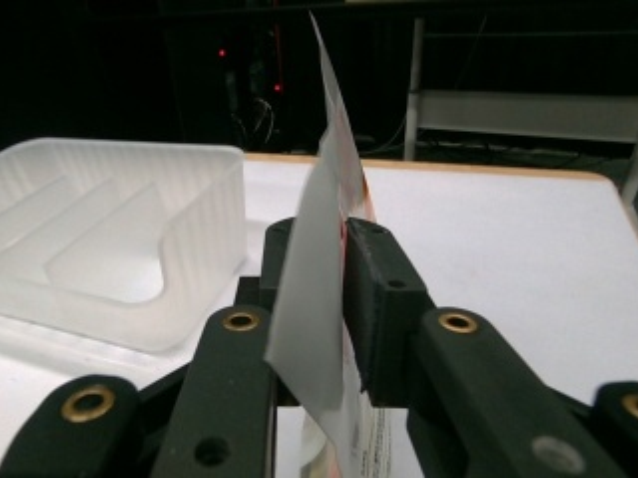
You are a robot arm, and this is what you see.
Q: Pixel (499, 178) vs pixel (204, 451): is the first one farther from the camera?
A: yes
Q: Pixel (419, 52) vs pixel (128, 146): is the first one farther from the camera?
A: yes
Q: Pixel (527, 118) vs pixel (224, 379): is the first one farther from the camera?
A: yes
Q: what's the real distance pixel (417, 66) to pixel (128, 146)
In mm, please.
A: 1406 millimeters
Q: What distance separates pixel (417, 66) from the camera, in mm?
A: 1556 millimeters
